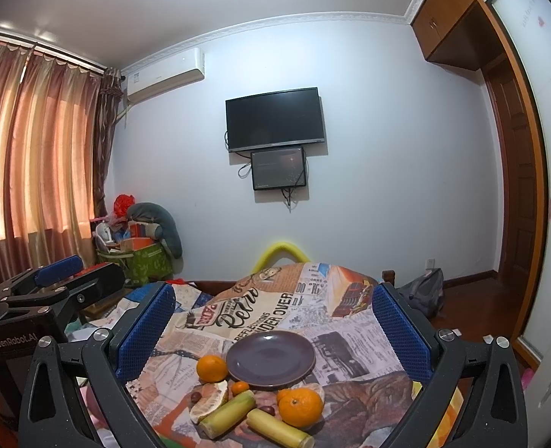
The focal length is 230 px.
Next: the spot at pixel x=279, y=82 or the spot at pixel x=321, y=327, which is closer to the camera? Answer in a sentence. The spot at pixel x=321, y=327 is nearer the lens.
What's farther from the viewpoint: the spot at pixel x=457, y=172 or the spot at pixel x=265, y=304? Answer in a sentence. The spot at pixel x=457, y=172 is more distant.
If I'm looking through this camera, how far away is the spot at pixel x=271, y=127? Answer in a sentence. The spot at pixel x=271, y=127 sits about 5.4 ft away.
